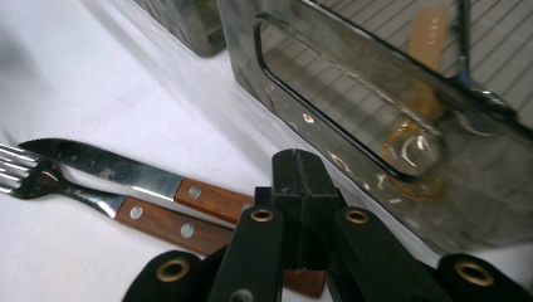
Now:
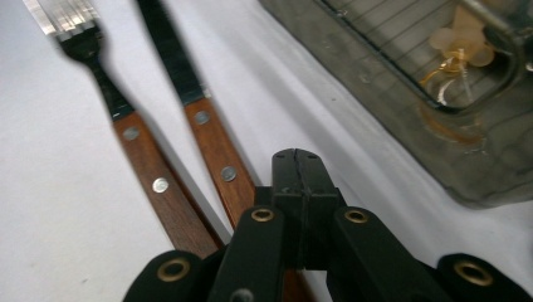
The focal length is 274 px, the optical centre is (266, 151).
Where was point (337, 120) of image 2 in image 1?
hidden
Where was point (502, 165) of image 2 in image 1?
[460, 221]
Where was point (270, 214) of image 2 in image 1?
on the gripper
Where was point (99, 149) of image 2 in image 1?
[103, 234]
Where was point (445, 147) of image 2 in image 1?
[412, 205]
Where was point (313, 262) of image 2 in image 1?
on the gripper
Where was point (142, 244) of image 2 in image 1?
out of view
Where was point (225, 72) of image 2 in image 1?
[213, 149]
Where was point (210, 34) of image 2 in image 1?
[197, 116]
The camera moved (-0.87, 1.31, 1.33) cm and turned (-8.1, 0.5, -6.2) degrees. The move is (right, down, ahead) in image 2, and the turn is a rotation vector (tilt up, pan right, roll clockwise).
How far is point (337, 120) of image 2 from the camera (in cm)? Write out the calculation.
Match in image 1: hidden, so can't triangulate
Depth by eye ≈ 12.0 cm
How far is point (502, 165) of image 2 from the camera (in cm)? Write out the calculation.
Match in image 1: (460, 221)
Lens distortion: small
With the camera's turn undone = (460, 221) rotated by (8.1, -0.5, 6.2) degrees = (444, 200)
Disparity in x = 444 - 502 = -58 px
Pixels from centre = 444 - 266 = 178 px
Depth = (focal length × move right - pixels from centre × move ahead) / disparity = (274 × (-0.87) - 178 × 1.33) / (-58) = (-238.38 - 236.74) / (-58) = -475.12 / (-58) = 8.2 cm
